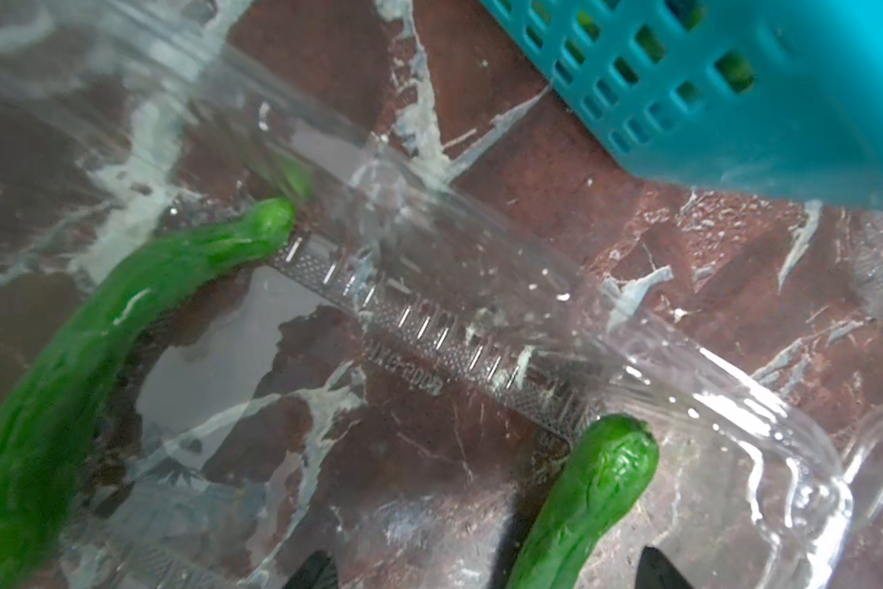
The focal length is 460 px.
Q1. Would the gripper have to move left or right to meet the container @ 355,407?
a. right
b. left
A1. b.

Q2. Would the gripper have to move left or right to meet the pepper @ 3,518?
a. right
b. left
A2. b.

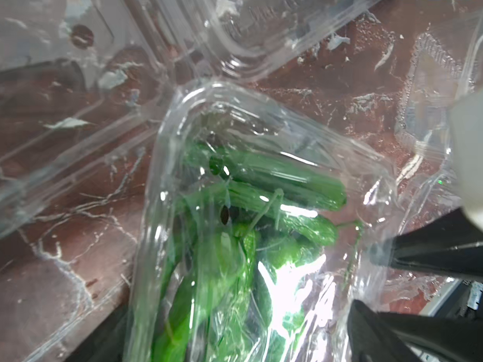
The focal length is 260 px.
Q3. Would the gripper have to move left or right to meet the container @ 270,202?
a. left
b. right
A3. b.

